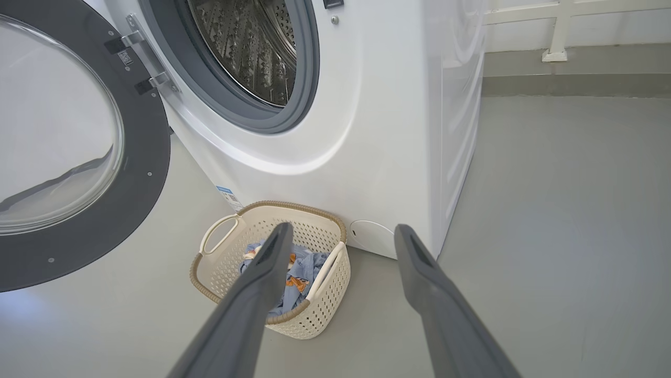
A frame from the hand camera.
Between the spot at (516, 17) and the spot at (474, 132), the one lying at greater depth is the spot at (516, 17).
The estimated depth of the spot at (611, 103) from the camera is 0.714 m.
Measured in 3D, the distance from the spot at (474, 132) to the spot at (80, 181) is 0.814 m.
For the spot at (614, 85) versus the spot at (80, 181), closer to the camera is the spot at (80, 181).
From where the picture was taken, the spot at (140, 121) is about 0.471 m away.
